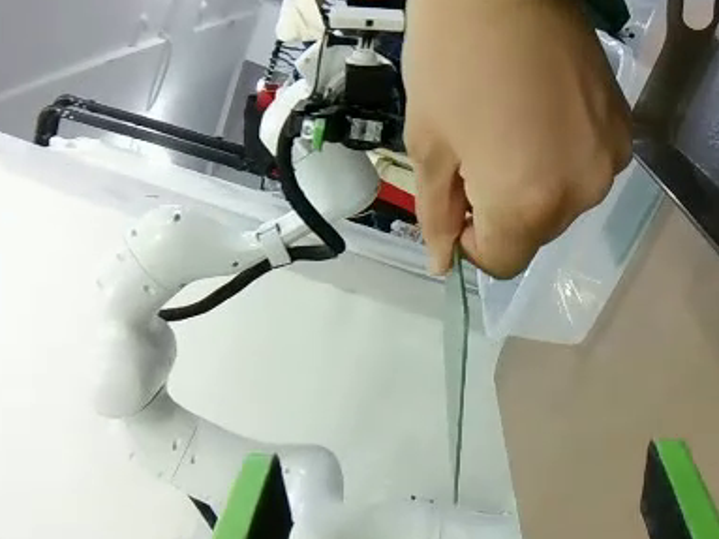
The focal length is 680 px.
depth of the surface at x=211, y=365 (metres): 2.09
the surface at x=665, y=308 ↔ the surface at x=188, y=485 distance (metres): 0.66
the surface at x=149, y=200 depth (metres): 2.04
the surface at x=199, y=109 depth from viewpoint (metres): 5.43
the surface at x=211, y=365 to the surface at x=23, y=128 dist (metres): 1.46
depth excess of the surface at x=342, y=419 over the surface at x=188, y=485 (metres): 1.23
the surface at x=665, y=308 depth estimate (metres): 0.55
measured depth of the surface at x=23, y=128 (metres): 2.66
